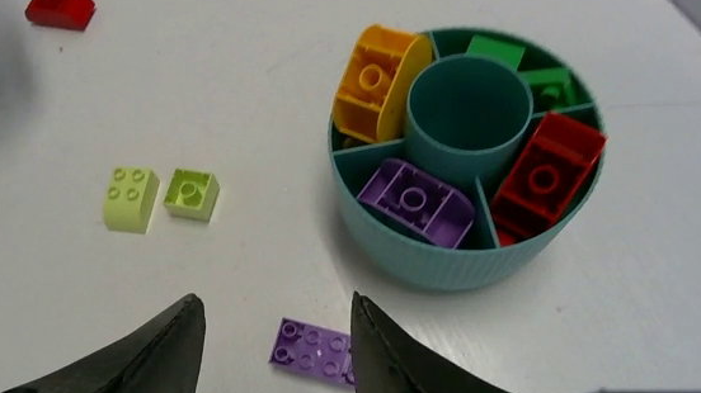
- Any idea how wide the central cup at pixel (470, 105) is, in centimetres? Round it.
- 6 centimetres
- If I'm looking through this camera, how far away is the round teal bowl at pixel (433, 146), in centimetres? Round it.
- 25 centimetres
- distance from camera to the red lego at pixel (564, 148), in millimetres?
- 254 millimetres
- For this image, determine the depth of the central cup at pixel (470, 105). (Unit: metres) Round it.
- 0.28 metres
